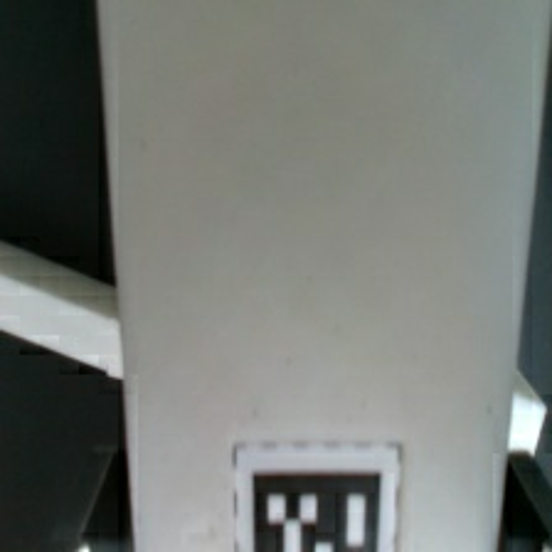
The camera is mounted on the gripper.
nearer to lens (point (11, 489) / point (35, 274)):
point (35, 274)
range point (77, 141) to point (55, 114) (inches):
0.6
point (55, 114) depth from viewpoint (inches):
9.6
sensor-to-point (35, 479) distance (inches):
11.0
